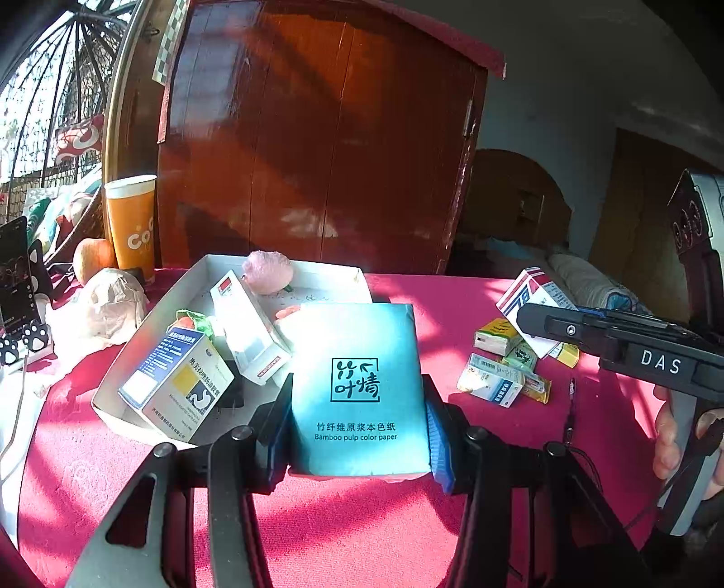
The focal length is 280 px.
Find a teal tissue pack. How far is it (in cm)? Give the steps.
Location: (358, 385)
Edge pixels: (292, 397), (421, 384)
Apparent size = sqrt((421 - 292)**2 + (397 - 384)**2) = 130 px
Real size ~ 4.8 cm
Distance from the camera = focal length * real size / apparent size = 280 * 4.8 / 130 = 10.3 cm
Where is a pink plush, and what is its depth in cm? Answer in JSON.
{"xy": [267, 272], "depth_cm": 36.1}
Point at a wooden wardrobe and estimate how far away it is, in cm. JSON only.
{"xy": [317, 149], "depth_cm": 38.2}
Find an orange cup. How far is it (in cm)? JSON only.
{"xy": [131, 222], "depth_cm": 27.8}
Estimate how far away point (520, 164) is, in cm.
179.5
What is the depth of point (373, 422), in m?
0.09
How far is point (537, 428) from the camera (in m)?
0.24
